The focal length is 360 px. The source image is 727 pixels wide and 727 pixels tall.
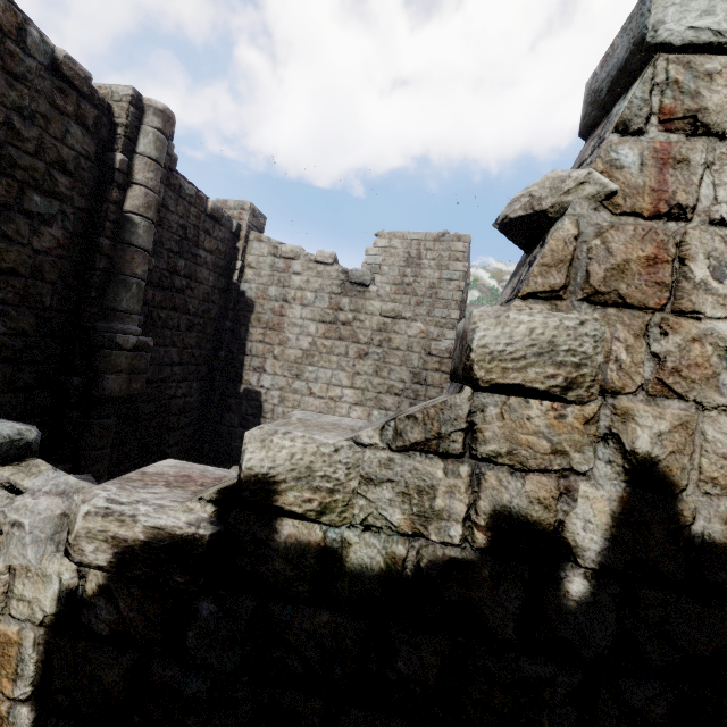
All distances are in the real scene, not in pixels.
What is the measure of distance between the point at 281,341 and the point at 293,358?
70cm

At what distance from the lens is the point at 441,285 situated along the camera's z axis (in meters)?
15.8

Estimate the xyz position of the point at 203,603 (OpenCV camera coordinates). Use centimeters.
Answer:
(-93, 140, 212)

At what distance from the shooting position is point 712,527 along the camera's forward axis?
185cm

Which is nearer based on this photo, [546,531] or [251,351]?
[546,531]

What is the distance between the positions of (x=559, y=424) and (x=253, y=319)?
440 inches

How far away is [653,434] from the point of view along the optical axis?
1.90 meters

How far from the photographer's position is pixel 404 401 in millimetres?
11188

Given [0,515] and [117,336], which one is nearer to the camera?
[0,515]

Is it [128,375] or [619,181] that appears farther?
[128,375]

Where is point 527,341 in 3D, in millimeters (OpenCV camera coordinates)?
(881, -119, 1950)

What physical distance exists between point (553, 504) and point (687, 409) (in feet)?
2.77

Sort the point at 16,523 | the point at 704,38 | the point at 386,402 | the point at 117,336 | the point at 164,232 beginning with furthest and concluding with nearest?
the point at 386,402
the point at 164,232
the point at 117,336
the point at 16,523
the point at 704,38

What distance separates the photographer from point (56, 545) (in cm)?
229

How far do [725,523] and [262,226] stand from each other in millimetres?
13673

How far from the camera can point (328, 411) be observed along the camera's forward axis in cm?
1145

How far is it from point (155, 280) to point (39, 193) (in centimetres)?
292

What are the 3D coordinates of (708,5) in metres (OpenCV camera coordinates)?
(1.81, -1.88, 1.90)

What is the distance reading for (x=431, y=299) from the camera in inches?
625

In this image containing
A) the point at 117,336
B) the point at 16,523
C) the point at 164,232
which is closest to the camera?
the point at 16,523

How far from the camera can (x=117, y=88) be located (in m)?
7.05

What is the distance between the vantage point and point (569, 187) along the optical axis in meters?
2.02

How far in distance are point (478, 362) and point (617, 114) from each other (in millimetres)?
1667
